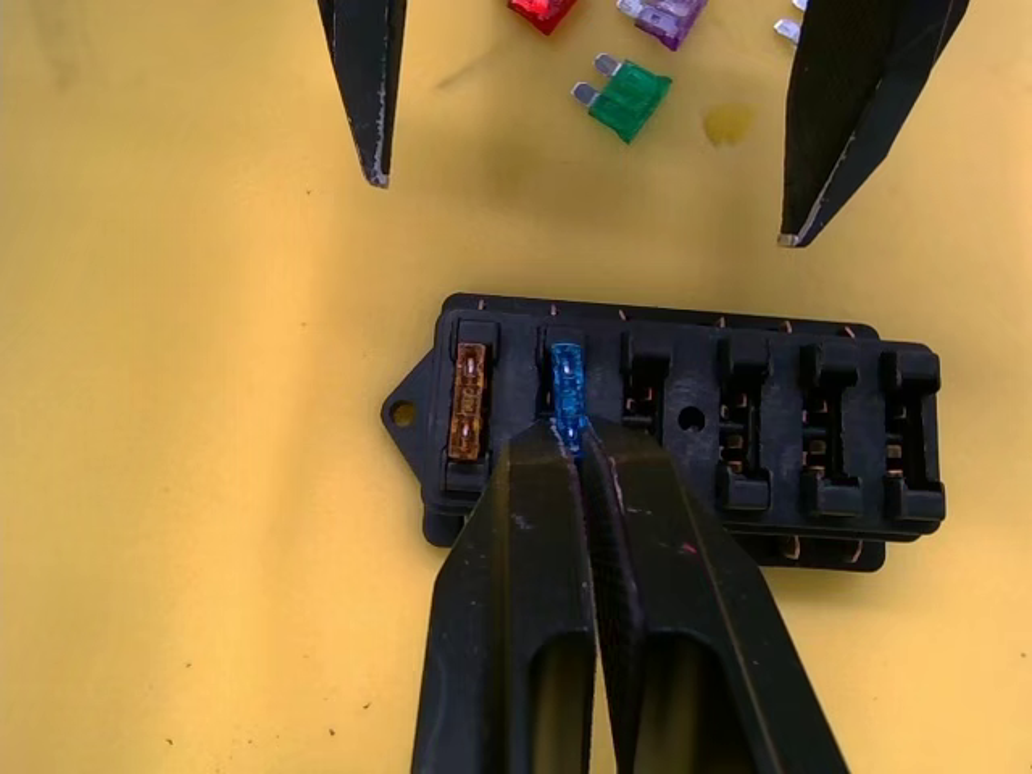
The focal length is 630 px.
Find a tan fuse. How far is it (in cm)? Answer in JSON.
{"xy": [471, 374], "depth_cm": 10.5}
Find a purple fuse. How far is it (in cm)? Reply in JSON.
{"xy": [674, 23], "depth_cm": 15.1}
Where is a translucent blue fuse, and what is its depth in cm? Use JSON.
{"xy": [568, 358], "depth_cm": 10.6}
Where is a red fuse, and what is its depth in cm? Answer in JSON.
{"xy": [545, 23], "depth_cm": 14.7}
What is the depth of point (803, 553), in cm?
12.2
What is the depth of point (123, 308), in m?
0.125
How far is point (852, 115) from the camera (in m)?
0.099
